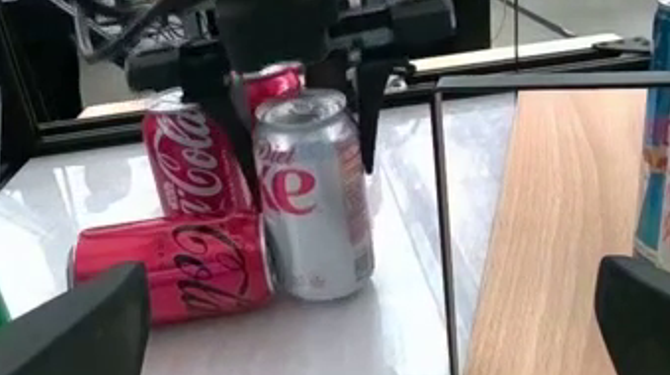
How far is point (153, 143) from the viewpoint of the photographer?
42.5 centimetres

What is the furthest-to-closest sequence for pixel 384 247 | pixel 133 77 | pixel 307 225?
pixel 384 247, pixel 307 225, pixel 133 77

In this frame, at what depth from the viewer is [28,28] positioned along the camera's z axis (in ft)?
2.345

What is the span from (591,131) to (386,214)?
16.8 cm

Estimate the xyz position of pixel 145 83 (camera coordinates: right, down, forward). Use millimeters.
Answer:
(-103, -56, 348)

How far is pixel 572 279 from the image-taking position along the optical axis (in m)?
0.333

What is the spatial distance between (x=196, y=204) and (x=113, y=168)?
28.6 cm

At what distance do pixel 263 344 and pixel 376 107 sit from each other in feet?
0.512

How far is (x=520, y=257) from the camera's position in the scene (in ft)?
1.176

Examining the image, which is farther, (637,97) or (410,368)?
(637,97)

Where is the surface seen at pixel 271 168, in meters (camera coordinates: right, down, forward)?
(-0.036, -0.010, 0.367)

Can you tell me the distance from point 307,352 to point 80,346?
30.6cm

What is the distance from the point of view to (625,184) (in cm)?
41.6

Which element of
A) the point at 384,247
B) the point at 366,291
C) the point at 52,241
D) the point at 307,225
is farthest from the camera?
the point at 52,241

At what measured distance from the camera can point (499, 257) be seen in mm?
361

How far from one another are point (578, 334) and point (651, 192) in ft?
0.247

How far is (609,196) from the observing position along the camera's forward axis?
0.406m

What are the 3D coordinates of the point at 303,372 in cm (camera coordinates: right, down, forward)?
(-1.8, 10.4, 36.2)

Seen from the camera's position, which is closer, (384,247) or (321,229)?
(321,229)

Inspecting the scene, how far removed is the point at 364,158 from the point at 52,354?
0.320m

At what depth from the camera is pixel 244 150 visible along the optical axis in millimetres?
383

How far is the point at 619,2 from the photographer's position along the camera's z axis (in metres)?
3.449

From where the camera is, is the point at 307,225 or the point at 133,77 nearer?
the point at 133,77
